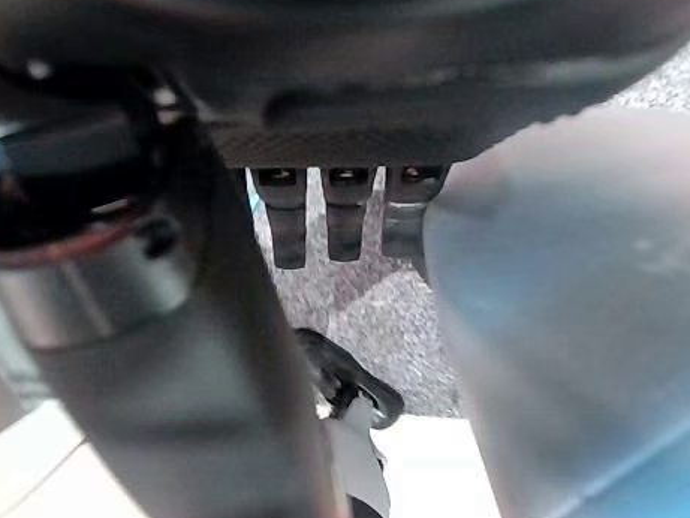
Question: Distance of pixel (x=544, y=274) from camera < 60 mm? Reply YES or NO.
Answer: NO

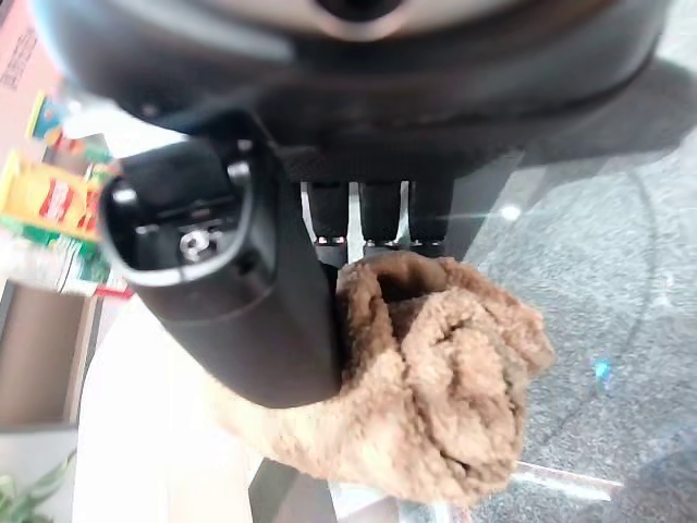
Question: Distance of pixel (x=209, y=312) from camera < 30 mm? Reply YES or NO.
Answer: NO

